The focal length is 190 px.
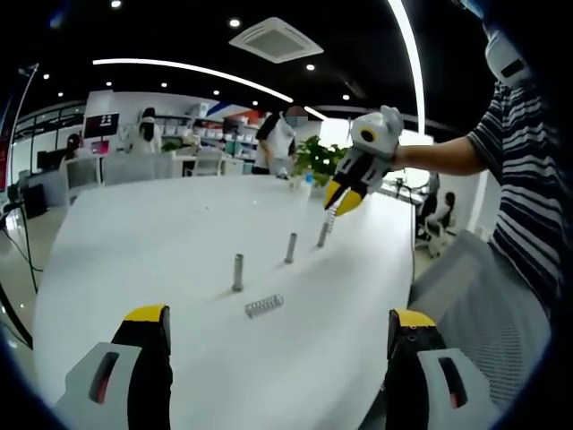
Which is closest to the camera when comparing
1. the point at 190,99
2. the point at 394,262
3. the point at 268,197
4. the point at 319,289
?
the point at 319,289

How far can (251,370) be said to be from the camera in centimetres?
14.5

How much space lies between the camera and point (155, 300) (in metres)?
0.198

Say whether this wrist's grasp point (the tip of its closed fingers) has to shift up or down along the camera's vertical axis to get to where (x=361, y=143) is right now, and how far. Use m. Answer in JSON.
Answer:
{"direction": "up", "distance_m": 0.189}

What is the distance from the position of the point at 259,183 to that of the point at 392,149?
967 millimetres

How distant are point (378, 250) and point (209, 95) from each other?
18.647 feet

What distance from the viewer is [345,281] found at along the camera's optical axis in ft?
1.046

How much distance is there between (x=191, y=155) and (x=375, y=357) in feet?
11.555

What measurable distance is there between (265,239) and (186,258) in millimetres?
187

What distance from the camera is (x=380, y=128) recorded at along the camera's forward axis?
22.5 cm

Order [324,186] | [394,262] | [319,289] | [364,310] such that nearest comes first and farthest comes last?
1. [364,310]
2. [319,289]
3. [394,262]
4. [324,186]

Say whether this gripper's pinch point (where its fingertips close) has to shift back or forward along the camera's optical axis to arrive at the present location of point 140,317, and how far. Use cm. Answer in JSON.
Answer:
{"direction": "back", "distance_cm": 4.5}

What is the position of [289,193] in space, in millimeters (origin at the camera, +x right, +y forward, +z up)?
(38, 973, 149)

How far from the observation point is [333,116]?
501.7cm

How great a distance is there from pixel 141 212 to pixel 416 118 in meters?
5.290

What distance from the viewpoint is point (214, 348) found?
162 mm

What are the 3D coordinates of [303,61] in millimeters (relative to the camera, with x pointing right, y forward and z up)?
(399, 2652, 3097)

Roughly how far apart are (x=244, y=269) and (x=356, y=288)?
0.198 m

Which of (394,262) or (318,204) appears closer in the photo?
(394,262)

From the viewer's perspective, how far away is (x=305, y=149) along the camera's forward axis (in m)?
1.011

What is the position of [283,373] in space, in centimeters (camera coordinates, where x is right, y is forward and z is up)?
(0.1, 14.8, -15.2)

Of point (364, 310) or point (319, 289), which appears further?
point (319, 289)

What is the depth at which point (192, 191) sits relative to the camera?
76.1 centimetres

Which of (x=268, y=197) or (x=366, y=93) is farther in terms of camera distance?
(x=366, y=93)

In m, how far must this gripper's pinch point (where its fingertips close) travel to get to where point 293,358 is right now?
0.102

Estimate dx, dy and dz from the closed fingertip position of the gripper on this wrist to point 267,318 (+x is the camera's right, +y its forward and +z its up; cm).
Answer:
(-2.3, 10.5, -6.3)

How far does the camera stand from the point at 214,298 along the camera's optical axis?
0.234 metres
